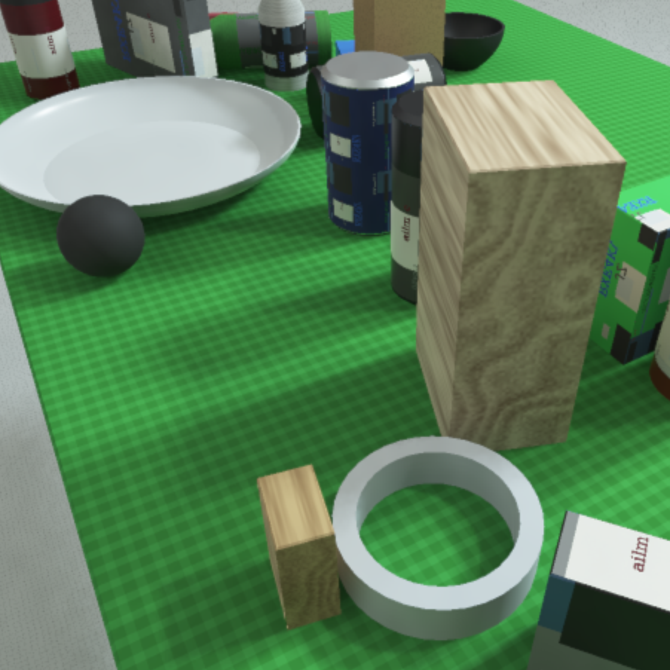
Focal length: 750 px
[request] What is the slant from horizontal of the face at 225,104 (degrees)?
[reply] 34
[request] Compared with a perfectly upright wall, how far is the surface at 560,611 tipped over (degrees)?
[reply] 0
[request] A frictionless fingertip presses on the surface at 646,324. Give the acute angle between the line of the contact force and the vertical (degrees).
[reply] 90
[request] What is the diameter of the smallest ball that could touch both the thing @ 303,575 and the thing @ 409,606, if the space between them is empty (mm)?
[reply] 4
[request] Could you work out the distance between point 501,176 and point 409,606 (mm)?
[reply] 181
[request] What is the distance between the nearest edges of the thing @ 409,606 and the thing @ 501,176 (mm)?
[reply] 7
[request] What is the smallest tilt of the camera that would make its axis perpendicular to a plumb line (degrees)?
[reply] 39
